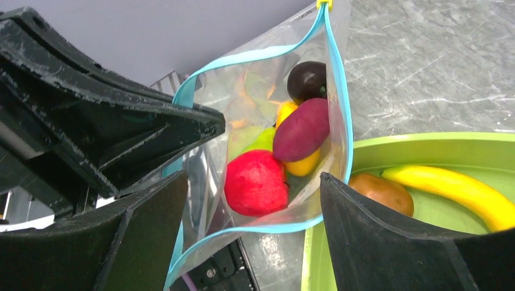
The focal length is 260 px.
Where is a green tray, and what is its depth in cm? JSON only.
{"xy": [472, 154], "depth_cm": 28.9}
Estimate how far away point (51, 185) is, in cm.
13.2
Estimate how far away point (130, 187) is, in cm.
16.6
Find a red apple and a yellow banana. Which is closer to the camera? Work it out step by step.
Red apple: pixel (256, 187), depth ≈ 27.0 cm
Yellow banana: pixel (442, 182), depth ≈ 29.7 cm
Compare the depths: 27.0 < 29.7
Closer: red apple
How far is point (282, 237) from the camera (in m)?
0.373
